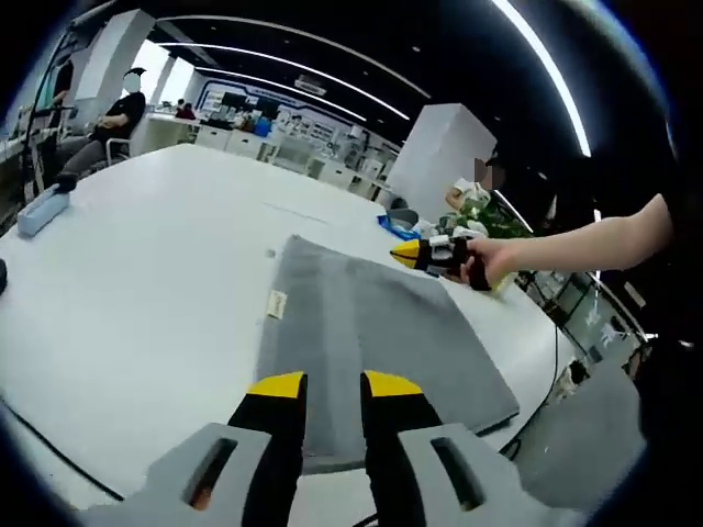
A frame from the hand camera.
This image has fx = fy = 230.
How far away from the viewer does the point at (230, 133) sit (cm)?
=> 204.6 centimetres.
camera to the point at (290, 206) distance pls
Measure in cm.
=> 56.8 centimetres.
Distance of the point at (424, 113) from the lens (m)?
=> 3.372 metres.
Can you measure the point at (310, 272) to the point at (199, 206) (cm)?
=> 24.6 centimetres.
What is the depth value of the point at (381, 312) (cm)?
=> 33.6 centimetres.
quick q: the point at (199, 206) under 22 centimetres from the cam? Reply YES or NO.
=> NO.
